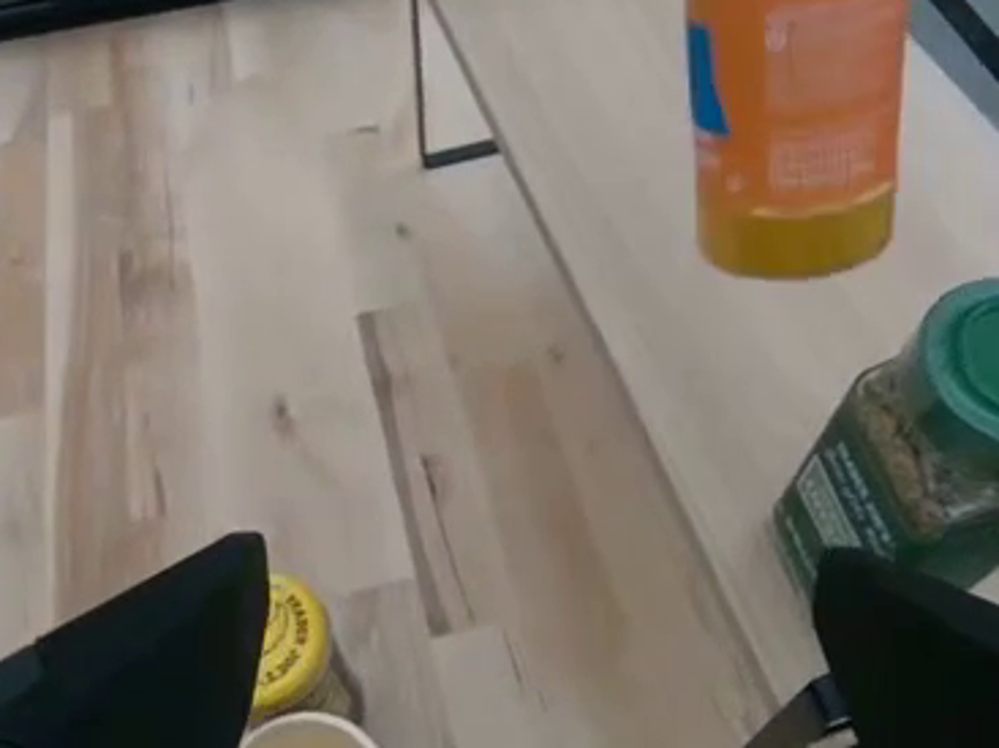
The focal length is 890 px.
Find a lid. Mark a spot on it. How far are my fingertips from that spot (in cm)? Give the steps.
Where the fingertips would meet: pixel (550, 579), depth ~ 10.9 cm
Lid: pixel (300, 637), depth ~ 30.1 cm
Ahead = object depth - fingertip depth = 30.1 - 10.9 = 19.2 cm
Right of the fingertips ~ -6.6 cm
Down from the fingertips ~ 5.3 cm
Total distance = sqrt(ahead**2 + right**2 + down**2) = sqrt(19.2**2 + (-6.6)**2 + 5.3**2) = 21.0 cm
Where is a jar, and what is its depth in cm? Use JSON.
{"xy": [978, 431], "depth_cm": 17.3}
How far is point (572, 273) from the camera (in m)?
0.332
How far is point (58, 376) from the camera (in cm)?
49.6
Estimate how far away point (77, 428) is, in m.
0.478
